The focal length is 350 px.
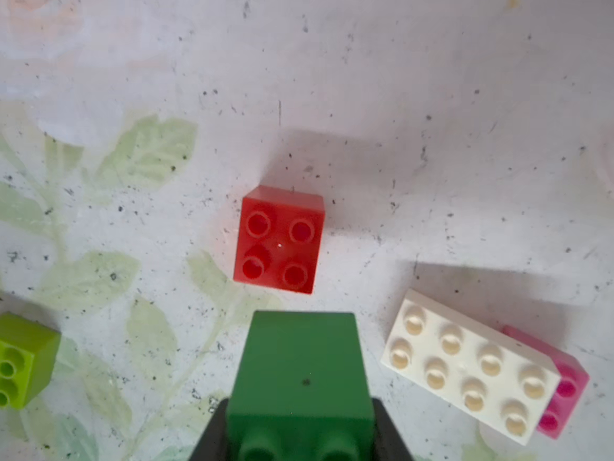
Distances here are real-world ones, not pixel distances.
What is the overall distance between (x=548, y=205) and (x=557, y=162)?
0.02 metres

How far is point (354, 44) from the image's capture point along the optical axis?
155 millimetres

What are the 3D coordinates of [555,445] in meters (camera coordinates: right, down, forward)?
(0.134, 0.107, 0.198)

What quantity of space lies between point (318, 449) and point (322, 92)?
0.430 ft

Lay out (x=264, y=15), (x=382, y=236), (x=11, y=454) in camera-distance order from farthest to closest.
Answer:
(x=11, y=454) > (x=382, y=236) > (x=264, y=15)

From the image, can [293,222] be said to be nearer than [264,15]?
Yes

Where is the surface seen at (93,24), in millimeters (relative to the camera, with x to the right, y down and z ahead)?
(-98, -88, 156)

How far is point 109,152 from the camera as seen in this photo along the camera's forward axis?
0.555ft

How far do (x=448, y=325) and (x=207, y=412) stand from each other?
136 mm

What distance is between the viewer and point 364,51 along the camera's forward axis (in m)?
0.16

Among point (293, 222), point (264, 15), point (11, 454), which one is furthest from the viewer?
point (11, 454)

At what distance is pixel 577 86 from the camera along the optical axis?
0.16 meters

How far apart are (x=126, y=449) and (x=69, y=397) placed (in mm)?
42

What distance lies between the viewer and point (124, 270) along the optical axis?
18.3 centimetres

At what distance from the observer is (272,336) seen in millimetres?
106

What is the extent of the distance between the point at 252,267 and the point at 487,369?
10.6 cm

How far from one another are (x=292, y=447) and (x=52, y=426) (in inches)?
7.78

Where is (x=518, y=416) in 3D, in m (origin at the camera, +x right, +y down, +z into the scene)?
(0.085, 0.069, 0.148)

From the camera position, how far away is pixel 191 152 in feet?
0.55

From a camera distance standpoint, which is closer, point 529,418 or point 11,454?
point 529,418

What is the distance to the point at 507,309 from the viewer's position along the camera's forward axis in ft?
0.60

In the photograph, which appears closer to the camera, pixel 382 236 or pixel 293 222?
pixel 293 222

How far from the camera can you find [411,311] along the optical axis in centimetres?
16.1
